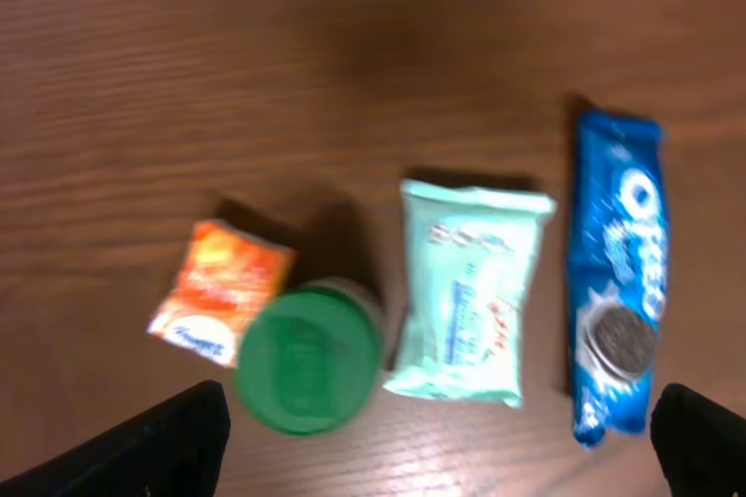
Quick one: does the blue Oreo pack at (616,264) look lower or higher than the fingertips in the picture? In the picture, the blue Oreo pack at (616,264) appears higher than the fingertips.
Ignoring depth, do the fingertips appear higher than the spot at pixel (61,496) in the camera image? Yes.
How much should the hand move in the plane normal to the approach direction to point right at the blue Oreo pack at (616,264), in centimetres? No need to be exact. Aligning the claw with the blue Oreo pack at (616,264) in the gripper's frame takes 11 centimetres right and 5 centimetres down.
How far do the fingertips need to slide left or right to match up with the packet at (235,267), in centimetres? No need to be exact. Just about 11 centimetres left.
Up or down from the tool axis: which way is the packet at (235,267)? In the gripper's own frame, pointing straight at the packet at (235,267) requires the gripper to move down.
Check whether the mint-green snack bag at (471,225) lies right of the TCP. Yes
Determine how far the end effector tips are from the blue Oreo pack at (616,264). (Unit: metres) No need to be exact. I'd put it at 0.20 metres.
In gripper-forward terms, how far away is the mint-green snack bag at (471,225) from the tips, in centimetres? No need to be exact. 17 centimetres along the approach axis.
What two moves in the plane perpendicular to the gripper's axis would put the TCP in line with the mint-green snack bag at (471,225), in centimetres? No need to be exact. It's 2 centimetres right and 3 centimetres down in the gripper's frame.
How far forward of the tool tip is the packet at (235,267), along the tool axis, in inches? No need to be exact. 6 inches.
